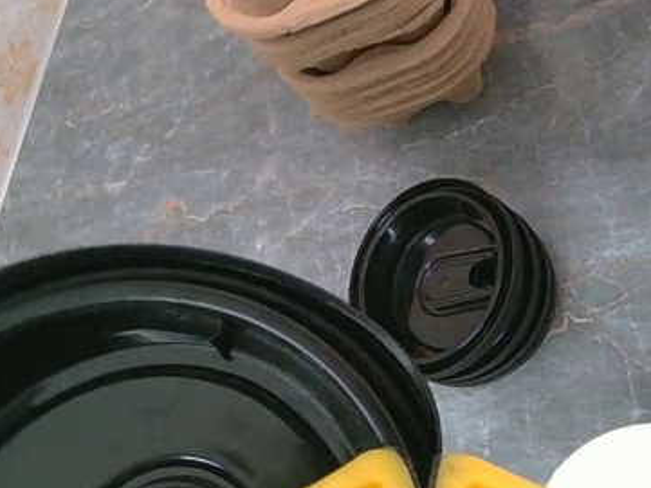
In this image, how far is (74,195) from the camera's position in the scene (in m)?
0.54

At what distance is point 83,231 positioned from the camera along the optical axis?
523 mm

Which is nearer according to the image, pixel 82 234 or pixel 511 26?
pixel 511 26

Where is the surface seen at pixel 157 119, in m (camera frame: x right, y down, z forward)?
(-0.115, -0.087, 0.511)

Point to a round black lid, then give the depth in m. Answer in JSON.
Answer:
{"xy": [83, 429], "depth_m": 0.121}

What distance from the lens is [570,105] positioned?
351 millimetres

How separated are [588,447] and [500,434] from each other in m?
0.13

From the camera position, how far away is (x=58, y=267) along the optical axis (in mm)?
118

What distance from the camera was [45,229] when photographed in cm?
54.4

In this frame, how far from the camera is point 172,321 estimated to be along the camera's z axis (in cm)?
11.7

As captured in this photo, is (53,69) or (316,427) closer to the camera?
(316,427)

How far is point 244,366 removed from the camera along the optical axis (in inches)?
4.59

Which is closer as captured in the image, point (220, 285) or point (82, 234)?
point (220, 285)

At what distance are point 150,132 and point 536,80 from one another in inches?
10.84

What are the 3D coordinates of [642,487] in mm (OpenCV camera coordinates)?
(92, 71, 195)

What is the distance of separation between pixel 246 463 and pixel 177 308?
2.7 cm

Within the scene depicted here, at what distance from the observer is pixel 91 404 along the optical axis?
0.398 ft

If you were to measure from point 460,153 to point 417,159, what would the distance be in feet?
0.09
